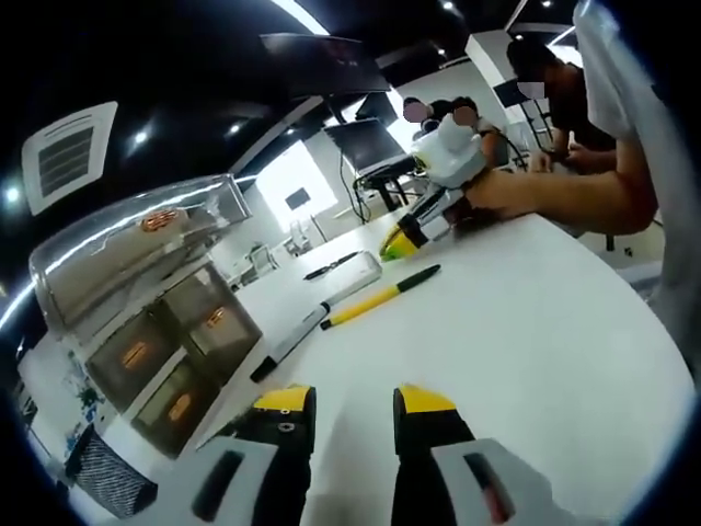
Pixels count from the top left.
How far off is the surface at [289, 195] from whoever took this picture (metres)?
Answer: Close to 4.668 m.
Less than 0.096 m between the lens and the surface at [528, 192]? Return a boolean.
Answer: False
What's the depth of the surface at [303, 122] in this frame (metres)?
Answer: Roughly 3.793 m.
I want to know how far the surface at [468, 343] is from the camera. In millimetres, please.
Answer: Roughly 132 mm from the viewpoint.
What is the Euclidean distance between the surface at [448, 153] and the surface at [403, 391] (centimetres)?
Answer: Looks like 23.7 cm.
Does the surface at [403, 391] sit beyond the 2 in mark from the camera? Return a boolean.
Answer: True
